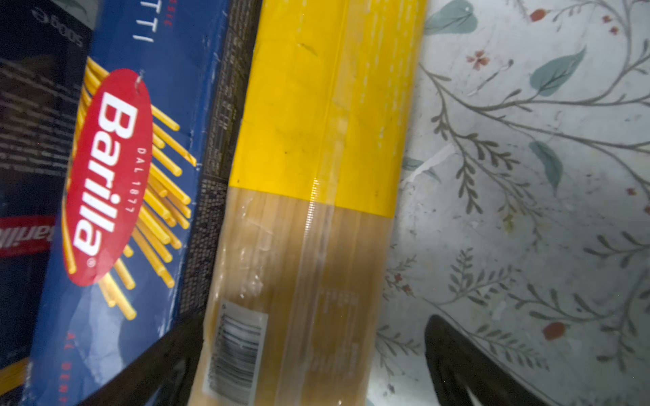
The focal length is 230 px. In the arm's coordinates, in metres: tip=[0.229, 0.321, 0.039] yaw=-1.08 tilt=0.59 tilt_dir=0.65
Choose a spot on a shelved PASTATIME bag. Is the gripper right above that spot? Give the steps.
Shelved PASTATIME bag: at (294, 302)
Going straight down, the gripper lands at: (311, 325)
Gap right in the picture ≈ -0.006 m
Gap up in the picture ≈ 0.009 m
Picture right, in the arm's axes = (cos(yaw), sin(yaw)) = (cos(-1.08), sin(-1.08)) = (0.471, -0.882)
Picture up, in the arm's axes = (-sin(yaw), cos(yaw)) = (0.882, 0.471)
Move = gap right × picture right + gap up × picture up = -0.006 × (0.471, -0.882) + 0.009 × (0.882, 0.471) = (0.005, 0.010) m
New position = tip + move = (0.229, 0.321) + (0.005, 0.010) = (0.234, 0.331) m
Distance to move = √(0.005² + 0.010²) = 0.011 m
Lined up (within 0.02 m)? 0.011 < 0.02, so yes
